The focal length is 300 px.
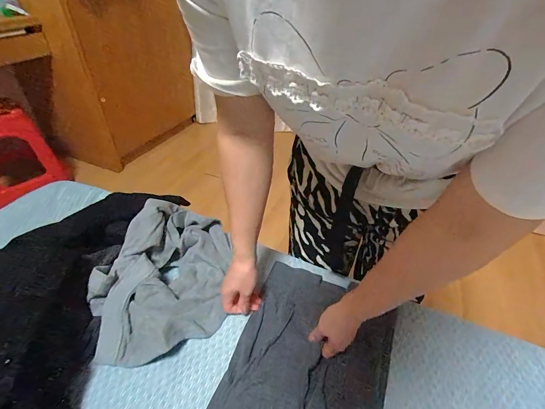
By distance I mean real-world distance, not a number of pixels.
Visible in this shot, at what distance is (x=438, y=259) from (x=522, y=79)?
0.218 meters

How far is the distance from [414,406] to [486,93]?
0.453m

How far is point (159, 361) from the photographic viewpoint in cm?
48.3

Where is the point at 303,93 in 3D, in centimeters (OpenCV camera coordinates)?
(2.8, -10.2, 27.2)

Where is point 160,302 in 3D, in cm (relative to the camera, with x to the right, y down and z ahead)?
(-19.1, 16.8, 51.0)

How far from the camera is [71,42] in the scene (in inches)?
53.47

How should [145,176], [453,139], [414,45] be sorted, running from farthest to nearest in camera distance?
1. [145,176]
2. [453,139]
3. [414,45]

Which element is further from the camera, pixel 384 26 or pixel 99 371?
pixel 99 371

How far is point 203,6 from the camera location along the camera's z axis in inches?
10.21

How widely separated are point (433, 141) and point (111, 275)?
1.729 ft

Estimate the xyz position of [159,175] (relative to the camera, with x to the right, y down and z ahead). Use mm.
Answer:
(-734, -189, 1928)

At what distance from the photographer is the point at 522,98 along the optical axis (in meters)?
0.184

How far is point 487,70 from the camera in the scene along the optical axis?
0.183 metres

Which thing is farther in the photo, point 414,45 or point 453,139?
point 453,139

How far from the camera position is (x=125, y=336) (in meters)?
0.481

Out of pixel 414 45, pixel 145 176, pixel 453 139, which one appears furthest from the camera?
pixel 145 176

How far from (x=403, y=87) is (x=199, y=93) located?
7.214 ft

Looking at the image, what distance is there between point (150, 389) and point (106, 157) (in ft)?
4.808

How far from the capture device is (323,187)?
21.72 inches

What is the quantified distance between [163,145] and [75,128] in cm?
80.3

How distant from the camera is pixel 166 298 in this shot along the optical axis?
1.697ft

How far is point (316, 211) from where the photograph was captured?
22.37 inches
